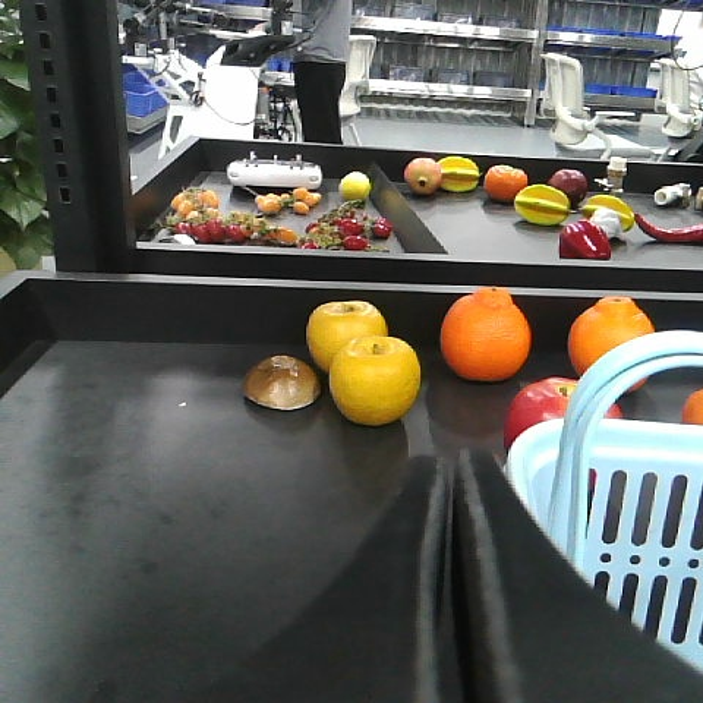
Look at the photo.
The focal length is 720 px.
Toward the orange located at (x=486, y=330): does the basket handle go closer to the camera or farther from the camera?
Farther.
in this photo, which way does the basket handle have to slide to end up at the orange located at (x=486, y=330): right or left?
Left.
Is the width of the orange located at (x=486, y=330) over 21 cm?
No.
